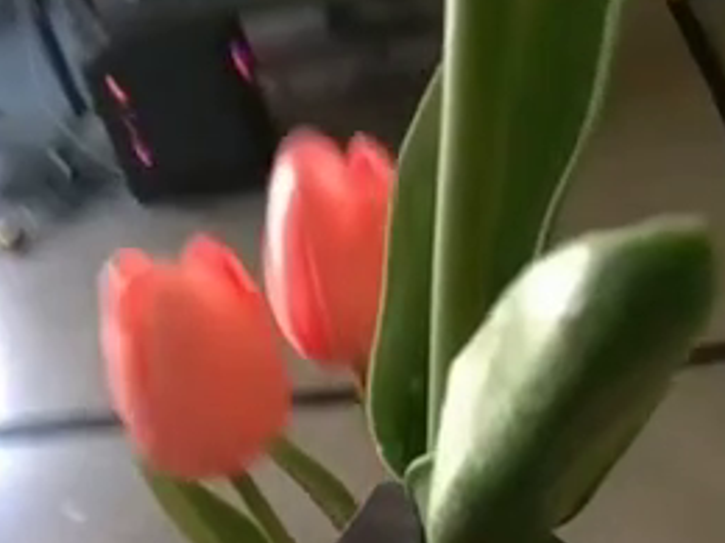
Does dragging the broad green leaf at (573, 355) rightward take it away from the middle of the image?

Yes

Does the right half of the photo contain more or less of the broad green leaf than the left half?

More

